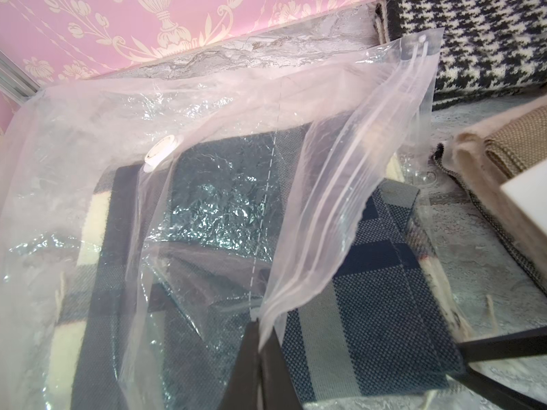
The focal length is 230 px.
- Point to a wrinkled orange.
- Can't see any wrinkled orange
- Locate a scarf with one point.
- (378, 312)
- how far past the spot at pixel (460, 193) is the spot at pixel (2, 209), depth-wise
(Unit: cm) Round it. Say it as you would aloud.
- Seven centimetres
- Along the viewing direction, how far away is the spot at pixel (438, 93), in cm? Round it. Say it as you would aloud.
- Twenty-eight centimetres
